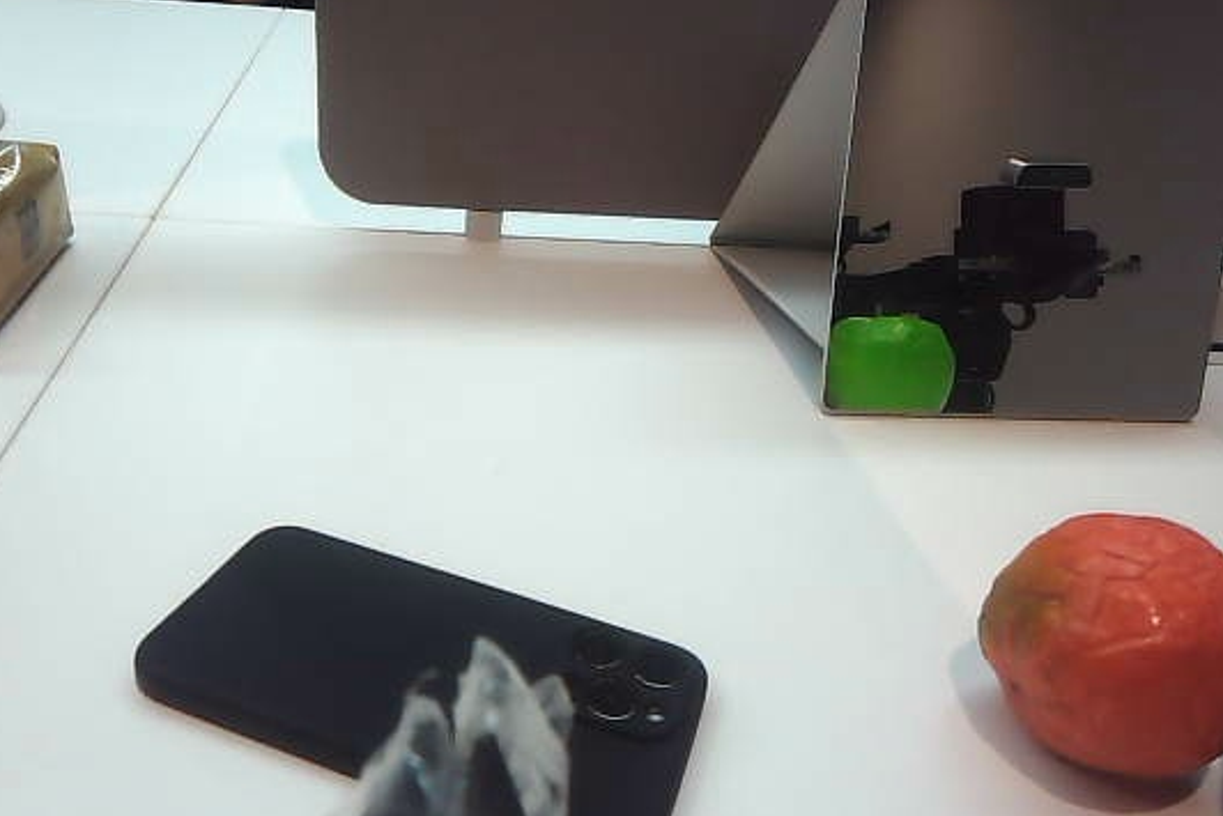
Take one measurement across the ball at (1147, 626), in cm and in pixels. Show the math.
Actual size ≈ 7.5 cm
Edge pixels: (1034, 740), (1221, 553)
Size in the image = √((1221 - 1034)² + (740 - 553)²) = 264 px
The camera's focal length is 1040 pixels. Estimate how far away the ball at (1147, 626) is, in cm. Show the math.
Depth = focal length × actual size / size in the image = 1040 × 7.5 / 264 = 29.5 cm
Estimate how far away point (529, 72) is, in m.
0.602
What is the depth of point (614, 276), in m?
0.627
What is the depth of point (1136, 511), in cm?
44.7
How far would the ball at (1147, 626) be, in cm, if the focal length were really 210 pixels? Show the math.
Depth = focal length × actual size / size in the image = 210 × 7.5 / 264 = 6.0 cm
